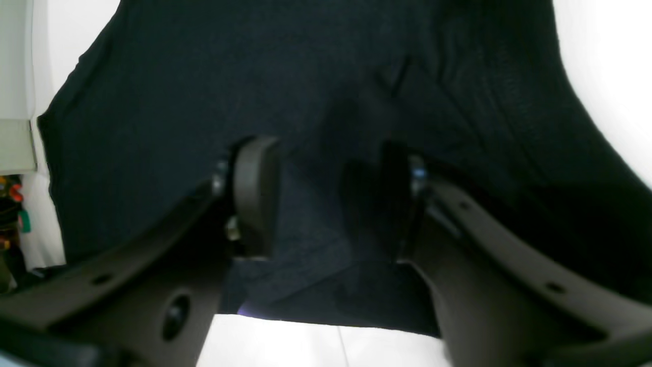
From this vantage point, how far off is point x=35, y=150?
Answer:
54.1 cm.
